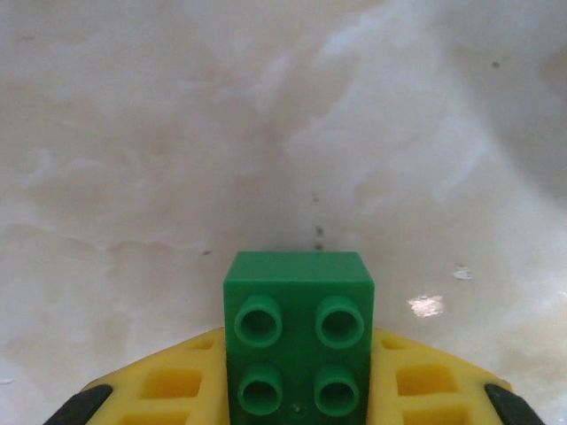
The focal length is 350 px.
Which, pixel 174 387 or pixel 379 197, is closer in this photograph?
pixel 174 387

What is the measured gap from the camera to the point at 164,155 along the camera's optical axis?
0.310ft

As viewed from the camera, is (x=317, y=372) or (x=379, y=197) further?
(x=379, y=197)

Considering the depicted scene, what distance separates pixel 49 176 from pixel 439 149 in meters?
0.11

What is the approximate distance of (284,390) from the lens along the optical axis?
0.08 metres

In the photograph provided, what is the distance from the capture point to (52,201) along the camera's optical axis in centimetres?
9.8

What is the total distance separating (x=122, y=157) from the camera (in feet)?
0.31

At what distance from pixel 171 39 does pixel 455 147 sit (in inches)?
3.10

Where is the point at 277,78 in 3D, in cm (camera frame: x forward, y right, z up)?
(8.9, -0.2, 3.5)

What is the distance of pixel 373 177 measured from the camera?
0.09 m

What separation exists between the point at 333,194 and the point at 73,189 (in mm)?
73

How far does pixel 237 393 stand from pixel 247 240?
4.5 centimetres

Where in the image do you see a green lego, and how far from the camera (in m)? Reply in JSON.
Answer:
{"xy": [298, 332], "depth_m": 0.074}

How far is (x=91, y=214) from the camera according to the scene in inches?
3.88

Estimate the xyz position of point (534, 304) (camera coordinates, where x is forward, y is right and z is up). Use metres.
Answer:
(0.098, 0.072, -0.025)

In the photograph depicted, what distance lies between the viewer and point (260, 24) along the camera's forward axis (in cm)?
8.7

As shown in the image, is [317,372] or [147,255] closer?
[317,372]

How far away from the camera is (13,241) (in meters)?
0.10
